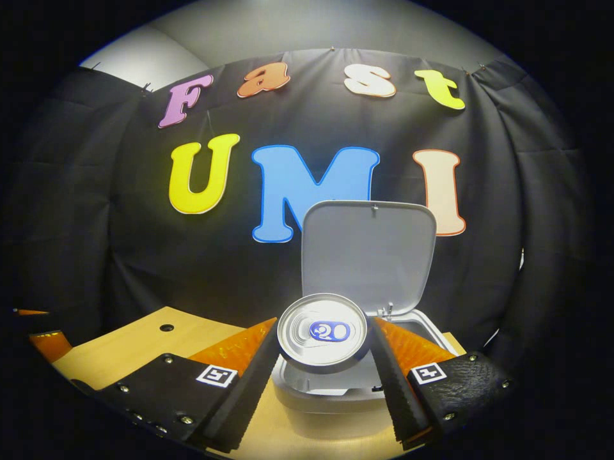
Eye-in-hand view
larger camera distance the spot at x=486, y=190 or the lid at x=368, y=255 - The spot at x=486, y=190.
the spot at x=430, y=252/the spot at x=344, y=340 farther from lens - The spot at x=430, y=252.
the spot at x=212, y=214 depth - 58.2 centimeters.
proximity winner the spot at x=351, y=345 vs the spot at x=244, y=375 - The spot at x=244, y=375.
the spot at x=286, y=319 z distance from camera - 12.7 centimeters.
the spot at x=212, y=214 → the lid at x=368, y=255 length - 49.7 centimeters.
